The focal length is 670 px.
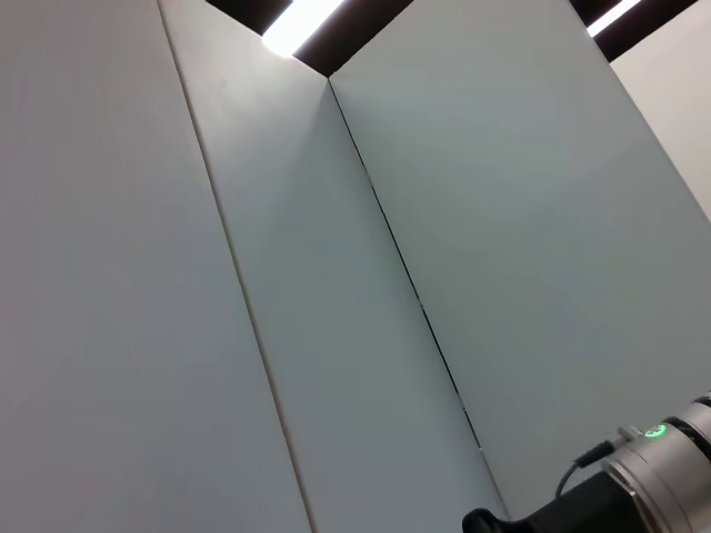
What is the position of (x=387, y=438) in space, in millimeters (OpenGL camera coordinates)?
(45, -193, -777)

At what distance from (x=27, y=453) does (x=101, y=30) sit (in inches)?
19.44

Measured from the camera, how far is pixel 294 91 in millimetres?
1092

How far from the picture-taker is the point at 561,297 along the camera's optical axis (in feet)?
2.98

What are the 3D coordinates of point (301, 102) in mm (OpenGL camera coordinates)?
(-75, 270, -1095)

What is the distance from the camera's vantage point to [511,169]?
0.99 m

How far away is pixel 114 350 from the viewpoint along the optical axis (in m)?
0.54

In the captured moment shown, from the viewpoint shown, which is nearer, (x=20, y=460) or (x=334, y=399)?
(x=20, y=460)

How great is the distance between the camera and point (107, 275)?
574 millimetres

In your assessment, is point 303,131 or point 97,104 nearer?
point 97,104

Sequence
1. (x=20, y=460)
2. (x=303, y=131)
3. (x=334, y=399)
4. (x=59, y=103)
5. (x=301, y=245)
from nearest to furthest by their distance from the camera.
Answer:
(x=20, y=460) < (x=59, y=103) < (x=334, y=399) < (x=301, y=245) < (x=303, y=131)

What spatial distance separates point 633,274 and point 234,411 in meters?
0.53

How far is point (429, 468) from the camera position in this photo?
2.683 ft

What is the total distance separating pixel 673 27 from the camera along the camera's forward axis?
10.419 ft

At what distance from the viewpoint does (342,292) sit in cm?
86.9

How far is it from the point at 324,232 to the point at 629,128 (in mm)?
420

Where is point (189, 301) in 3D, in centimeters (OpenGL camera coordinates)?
(-14.8, -3.0, -63.5)

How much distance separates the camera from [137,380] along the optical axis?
0.54 metres

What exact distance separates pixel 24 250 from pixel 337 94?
0.80m

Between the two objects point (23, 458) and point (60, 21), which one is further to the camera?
point (60, 21)

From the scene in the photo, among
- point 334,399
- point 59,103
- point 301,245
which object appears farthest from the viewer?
point 301,245

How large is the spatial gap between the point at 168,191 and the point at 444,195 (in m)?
0.49

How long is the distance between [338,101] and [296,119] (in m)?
0.21
